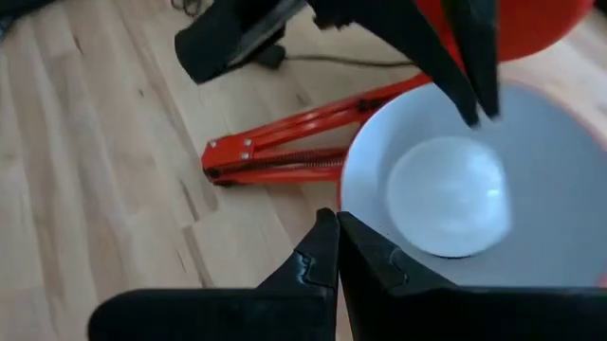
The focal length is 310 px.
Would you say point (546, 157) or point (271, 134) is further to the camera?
point (271, 134)

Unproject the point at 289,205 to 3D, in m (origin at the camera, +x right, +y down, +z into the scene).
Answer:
(-0.017, 0.031, 0.284)

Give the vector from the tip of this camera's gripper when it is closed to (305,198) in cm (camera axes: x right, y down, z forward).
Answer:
(-1.2, 0.6, 17.5)

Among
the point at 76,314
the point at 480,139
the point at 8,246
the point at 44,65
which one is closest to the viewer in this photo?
the point at 480,139

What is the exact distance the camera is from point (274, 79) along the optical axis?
1.100 ft

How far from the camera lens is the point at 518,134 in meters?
0.14

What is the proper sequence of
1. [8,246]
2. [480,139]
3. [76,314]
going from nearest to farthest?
1. [480,139]
2. [76,314]
3. [8,246]

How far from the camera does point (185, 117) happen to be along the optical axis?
0.33m

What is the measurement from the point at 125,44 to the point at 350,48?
10.91 inches

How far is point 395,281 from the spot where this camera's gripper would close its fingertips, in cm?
5.0

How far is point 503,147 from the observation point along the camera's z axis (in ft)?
0.49

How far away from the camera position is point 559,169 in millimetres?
136

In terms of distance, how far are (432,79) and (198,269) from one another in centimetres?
24.6

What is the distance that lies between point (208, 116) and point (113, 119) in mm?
111

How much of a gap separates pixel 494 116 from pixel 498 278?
0.07 metres

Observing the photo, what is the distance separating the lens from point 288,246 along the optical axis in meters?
0.27

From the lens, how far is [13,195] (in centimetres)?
31.9

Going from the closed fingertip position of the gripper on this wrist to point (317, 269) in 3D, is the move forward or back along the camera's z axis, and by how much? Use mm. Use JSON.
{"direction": "back", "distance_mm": 44}

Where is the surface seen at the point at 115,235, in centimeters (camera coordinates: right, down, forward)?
(-18.5, 6.1, 29.2)

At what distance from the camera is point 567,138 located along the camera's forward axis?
0.14 meters

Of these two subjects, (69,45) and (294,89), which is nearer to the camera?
(294,89)

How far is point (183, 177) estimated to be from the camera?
0.31 metres

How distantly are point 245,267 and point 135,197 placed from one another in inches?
5.33

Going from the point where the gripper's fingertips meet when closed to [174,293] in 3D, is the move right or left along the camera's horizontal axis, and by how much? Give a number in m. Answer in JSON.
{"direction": "left", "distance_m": 0.026}

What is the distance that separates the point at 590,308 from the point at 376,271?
0.114ft

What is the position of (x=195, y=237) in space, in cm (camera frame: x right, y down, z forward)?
(-10.3, 6.0, 28.3)
